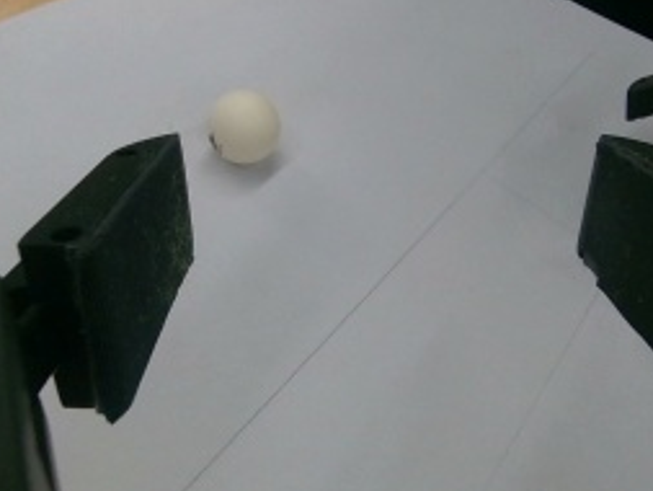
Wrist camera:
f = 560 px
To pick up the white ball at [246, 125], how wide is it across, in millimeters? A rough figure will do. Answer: about 37 mm
